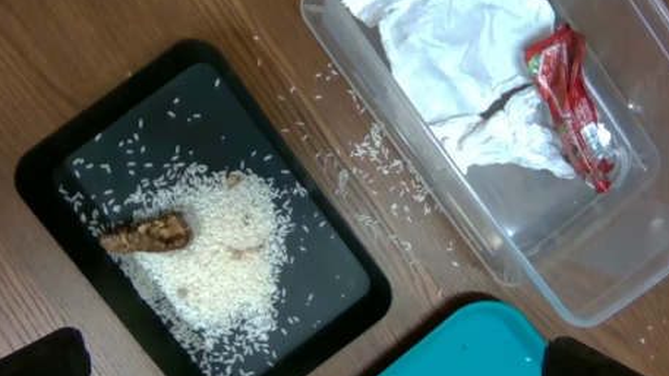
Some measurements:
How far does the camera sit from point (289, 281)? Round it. about 16 inches
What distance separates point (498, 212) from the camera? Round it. about 17 inches
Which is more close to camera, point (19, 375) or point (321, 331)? point (19, 375)
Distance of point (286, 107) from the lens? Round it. about 16 inches
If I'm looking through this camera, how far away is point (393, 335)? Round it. about 17 inches
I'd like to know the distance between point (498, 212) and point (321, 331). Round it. about 7 inches
